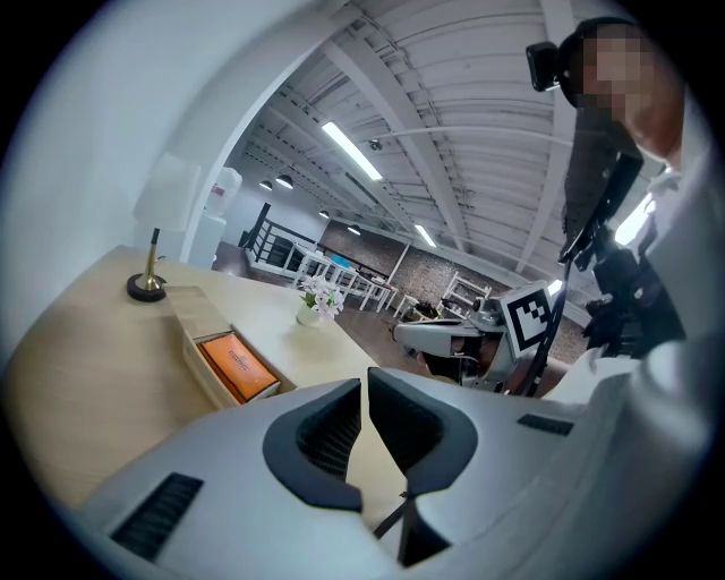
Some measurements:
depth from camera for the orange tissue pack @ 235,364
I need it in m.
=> Roughly 0.24 meters.
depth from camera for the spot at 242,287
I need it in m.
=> Roughly 0.67 meters.
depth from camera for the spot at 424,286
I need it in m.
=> Roughly 4.48 meters.
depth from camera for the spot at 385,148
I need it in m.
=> Roughly 2.33 meters.
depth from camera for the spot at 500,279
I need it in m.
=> Roughly 3.73 meters.
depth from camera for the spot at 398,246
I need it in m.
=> Roughly 4.70 meters.
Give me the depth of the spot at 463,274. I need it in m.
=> Roughly 4.15 meters.
